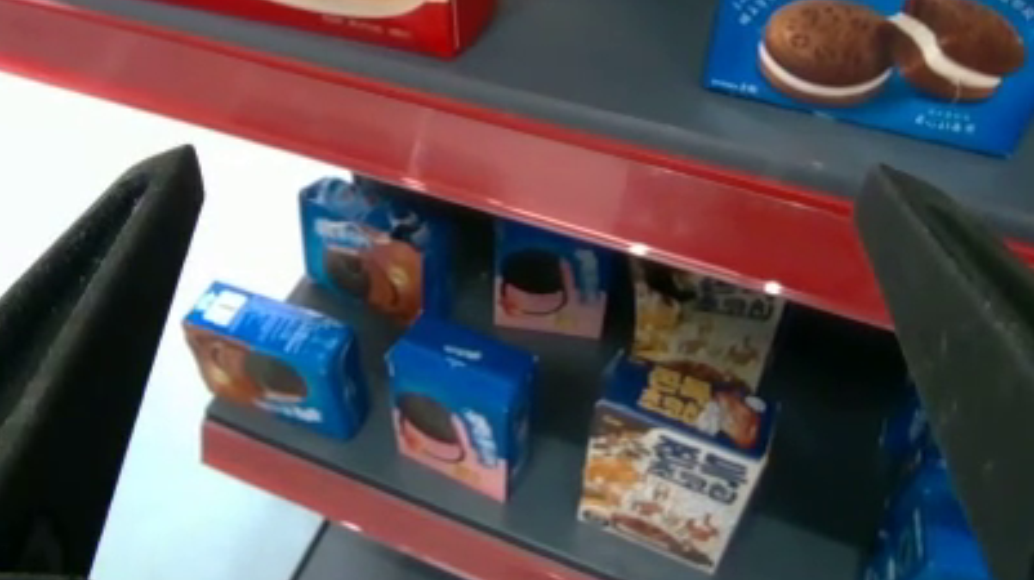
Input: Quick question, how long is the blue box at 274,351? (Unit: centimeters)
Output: 15.2
